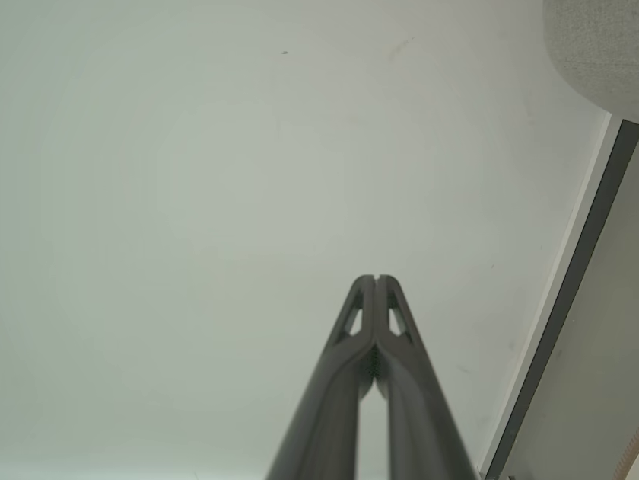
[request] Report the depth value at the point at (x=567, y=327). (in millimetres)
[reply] 725
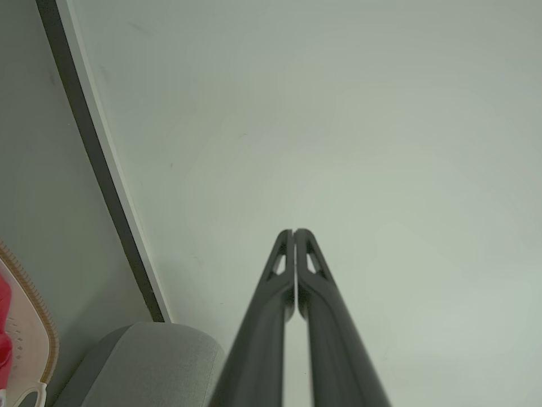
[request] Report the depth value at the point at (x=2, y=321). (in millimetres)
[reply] 376
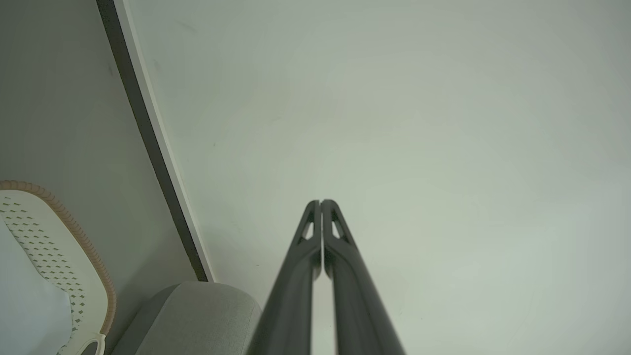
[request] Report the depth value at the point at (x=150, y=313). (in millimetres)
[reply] 590
